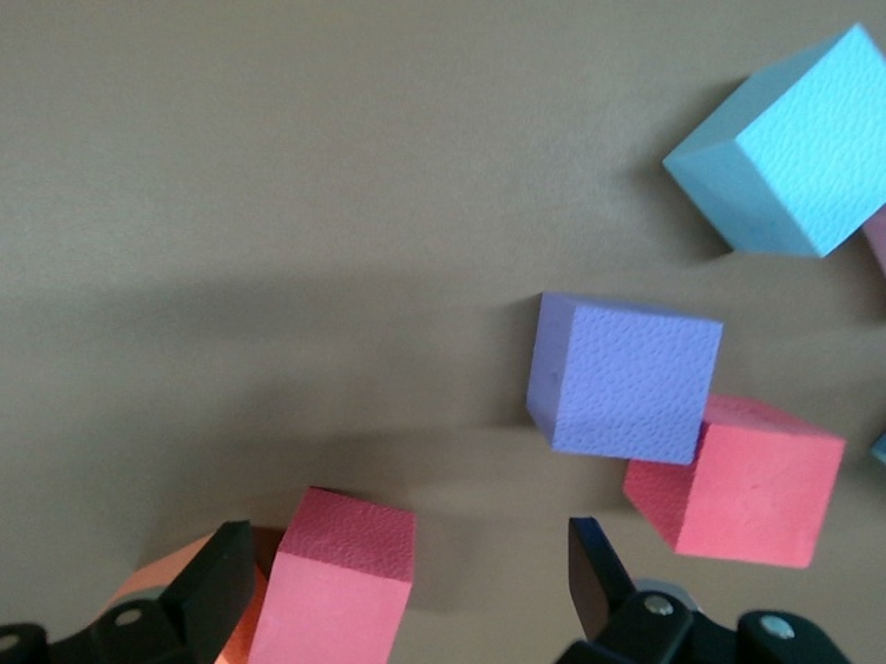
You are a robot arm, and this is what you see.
**Question:** which one's farther from the fingertips, the red block at 339,581 or the orange block at 165,565?
**Answer:** the orange block

**Question:** If you use the red block at 339,581 as a reference, is the purple block at 623,376 on the left or the right in the photo?
**Answer:** right

**Question:** Judging by the image, which way, down or up, should the red block at 339,581 go to reach the purple block at 623,376?
**Answer:** up

